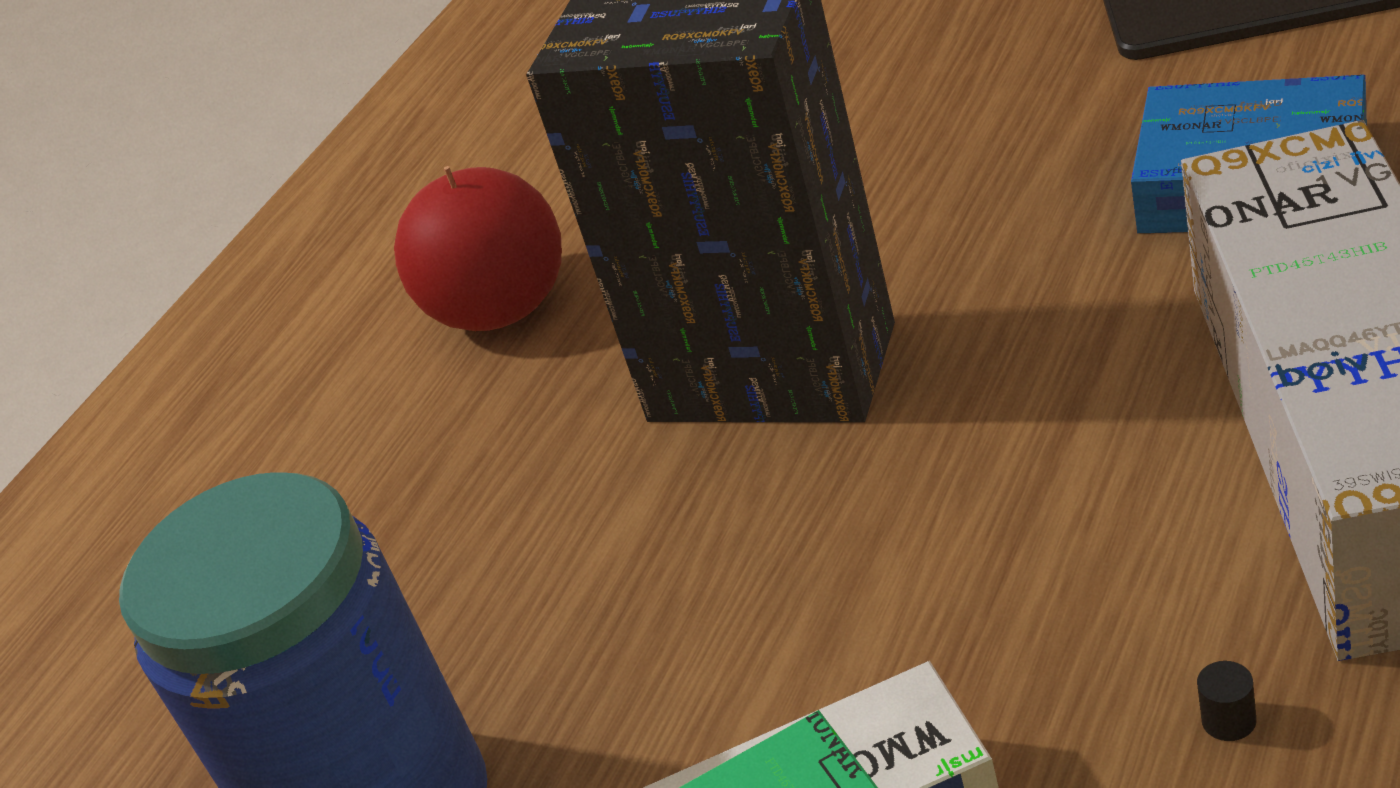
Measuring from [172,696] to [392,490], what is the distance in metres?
0.233

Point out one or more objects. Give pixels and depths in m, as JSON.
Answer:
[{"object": "box", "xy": [1314, 352], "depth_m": 0.631}, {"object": "cap", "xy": [1227, 700], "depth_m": 0.592}]

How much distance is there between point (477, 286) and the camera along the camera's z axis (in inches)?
32.52

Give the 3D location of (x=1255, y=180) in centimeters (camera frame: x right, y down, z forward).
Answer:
(20.5, -7.9, 70.8)

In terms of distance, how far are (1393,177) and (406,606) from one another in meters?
0.381

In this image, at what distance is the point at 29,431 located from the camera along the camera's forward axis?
2401mm

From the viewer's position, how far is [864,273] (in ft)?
2.487

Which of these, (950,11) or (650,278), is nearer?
(650,278)

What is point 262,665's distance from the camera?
1.850ft

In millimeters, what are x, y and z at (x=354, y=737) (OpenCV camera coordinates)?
(-106, 105, 588)

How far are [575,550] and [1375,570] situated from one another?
0.299 meters

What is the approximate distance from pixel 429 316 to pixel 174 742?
24.9 centimetres

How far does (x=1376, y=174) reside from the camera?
0.694 metres

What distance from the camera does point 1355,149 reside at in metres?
0.708

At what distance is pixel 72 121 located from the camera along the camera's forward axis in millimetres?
3031

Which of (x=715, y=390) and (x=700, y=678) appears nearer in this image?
(x=700, y=678)

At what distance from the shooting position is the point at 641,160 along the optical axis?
0.698 m

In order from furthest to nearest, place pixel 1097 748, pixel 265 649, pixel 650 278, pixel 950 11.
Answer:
pixel 950 11, pixel 650 278, pixel 1097 748, pixel 265 649
